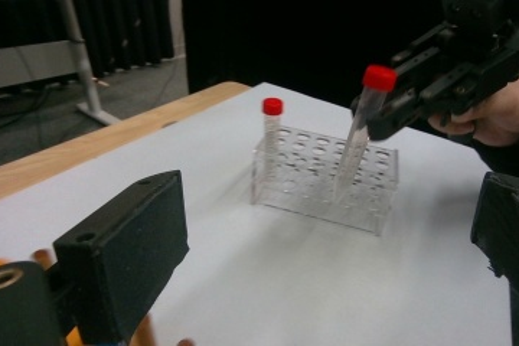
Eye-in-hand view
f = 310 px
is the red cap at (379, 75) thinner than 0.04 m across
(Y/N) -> Y.
